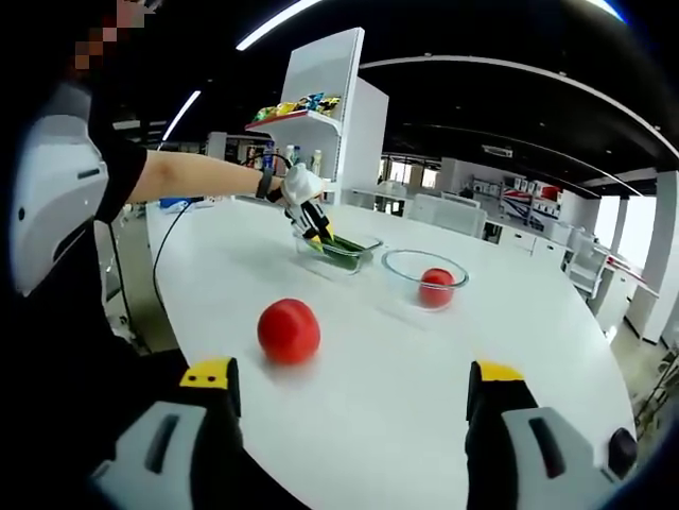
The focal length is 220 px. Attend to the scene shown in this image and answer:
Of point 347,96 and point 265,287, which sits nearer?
point 265,287

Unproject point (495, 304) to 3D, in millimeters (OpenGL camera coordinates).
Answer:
(315, -109, -418)

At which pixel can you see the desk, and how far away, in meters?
(509, 319), 0.363 meters

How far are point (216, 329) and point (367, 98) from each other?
368.9 centimetres

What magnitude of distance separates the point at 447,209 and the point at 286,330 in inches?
46.20

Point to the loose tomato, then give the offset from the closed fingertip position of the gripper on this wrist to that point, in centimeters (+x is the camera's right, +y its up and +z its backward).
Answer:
(289, 330), offset (-8.1, -2.5, -9.5)

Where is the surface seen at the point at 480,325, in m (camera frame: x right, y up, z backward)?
(0.227, -0.127, -0.344)

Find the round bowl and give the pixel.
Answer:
(424, 278)

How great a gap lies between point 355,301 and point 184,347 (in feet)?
0.964

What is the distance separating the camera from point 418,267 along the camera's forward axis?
1.572ft

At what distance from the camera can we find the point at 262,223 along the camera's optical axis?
0.819 meters

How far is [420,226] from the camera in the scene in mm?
1098

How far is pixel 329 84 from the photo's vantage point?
1194 mm

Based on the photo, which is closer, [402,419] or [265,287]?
[402,419]

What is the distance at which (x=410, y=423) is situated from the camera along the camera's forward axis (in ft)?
0.576

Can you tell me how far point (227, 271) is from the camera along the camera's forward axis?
0.429 m

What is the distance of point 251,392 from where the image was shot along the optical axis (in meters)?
0.188

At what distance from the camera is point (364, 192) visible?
3002 millimetres

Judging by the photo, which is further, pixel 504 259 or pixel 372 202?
pixel 372 202

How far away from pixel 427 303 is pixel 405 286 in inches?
2.98
